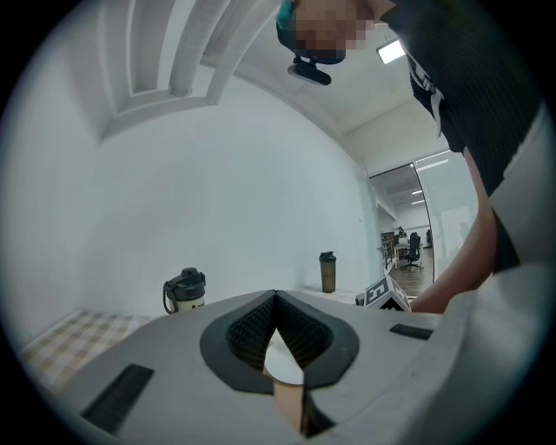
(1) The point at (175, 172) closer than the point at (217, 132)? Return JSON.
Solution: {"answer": true}
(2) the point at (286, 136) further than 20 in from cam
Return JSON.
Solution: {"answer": true}
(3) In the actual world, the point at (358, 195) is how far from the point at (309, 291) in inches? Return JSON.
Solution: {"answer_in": 63.2}
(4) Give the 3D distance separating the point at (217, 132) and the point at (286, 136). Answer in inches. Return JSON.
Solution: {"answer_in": 21.9}
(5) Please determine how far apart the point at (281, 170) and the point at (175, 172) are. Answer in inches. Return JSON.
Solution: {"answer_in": 24.2}
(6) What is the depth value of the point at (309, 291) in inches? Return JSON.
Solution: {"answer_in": 27.3}
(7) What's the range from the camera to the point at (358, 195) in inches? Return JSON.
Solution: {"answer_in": 67.2}
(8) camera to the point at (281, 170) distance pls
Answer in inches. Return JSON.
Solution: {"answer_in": 33.1}
